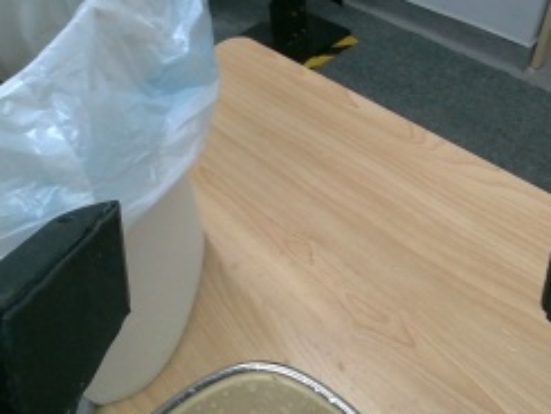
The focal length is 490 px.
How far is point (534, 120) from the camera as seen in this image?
1.306 metres

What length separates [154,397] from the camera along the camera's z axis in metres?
0.335

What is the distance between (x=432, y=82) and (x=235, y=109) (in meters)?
1.104

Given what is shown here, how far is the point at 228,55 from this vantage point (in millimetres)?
600

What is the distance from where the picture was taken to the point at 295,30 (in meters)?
1.647

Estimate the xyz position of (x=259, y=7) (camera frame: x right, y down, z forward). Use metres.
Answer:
(-0.058, -0.744, 1.801)

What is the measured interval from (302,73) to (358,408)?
374 millimetres

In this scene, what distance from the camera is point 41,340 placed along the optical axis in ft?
0.221

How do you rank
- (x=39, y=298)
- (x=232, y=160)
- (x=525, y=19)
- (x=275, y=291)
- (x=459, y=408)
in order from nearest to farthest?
(x=39, y=298) → (x=459, y=408) → (x=275, y=291) → (x=232, y=160) → (x=525, y=19)

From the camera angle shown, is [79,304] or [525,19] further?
[525,19]

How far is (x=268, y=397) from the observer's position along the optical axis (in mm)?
210

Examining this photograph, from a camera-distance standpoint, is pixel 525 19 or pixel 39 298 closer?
pixel 39 298

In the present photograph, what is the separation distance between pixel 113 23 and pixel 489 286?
30.8 centimetres

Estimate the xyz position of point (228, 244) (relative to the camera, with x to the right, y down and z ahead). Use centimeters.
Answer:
(-3.9, 3.1, 41.2)

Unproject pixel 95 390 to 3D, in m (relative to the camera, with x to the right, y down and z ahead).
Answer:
(-0.110, 0.112, 0.306)

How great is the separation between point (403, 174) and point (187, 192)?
0.200 metres

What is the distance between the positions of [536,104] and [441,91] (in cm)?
26.3

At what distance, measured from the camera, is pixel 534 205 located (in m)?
0.403

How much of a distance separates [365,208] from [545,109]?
116.3 centimetres

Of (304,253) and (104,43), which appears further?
(304,253)

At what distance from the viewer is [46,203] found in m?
0.165

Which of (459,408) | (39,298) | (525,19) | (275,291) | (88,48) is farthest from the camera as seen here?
(525,19)

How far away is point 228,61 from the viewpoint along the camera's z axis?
590 mm
